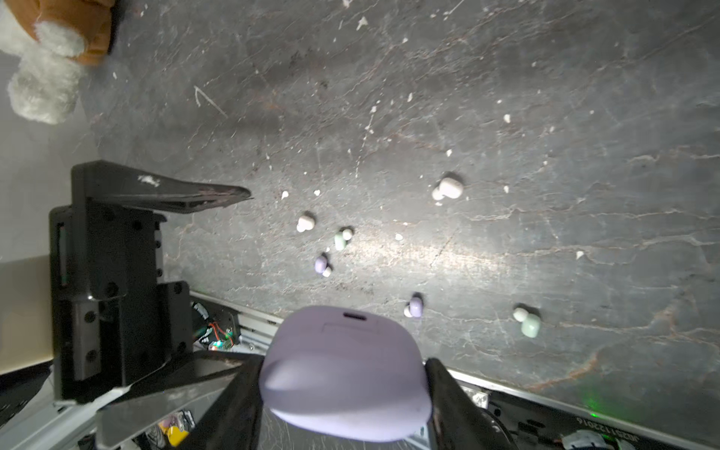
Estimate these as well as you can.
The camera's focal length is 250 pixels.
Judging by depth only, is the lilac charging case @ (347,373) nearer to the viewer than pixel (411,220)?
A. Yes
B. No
A
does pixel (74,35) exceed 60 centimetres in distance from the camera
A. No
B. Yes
A
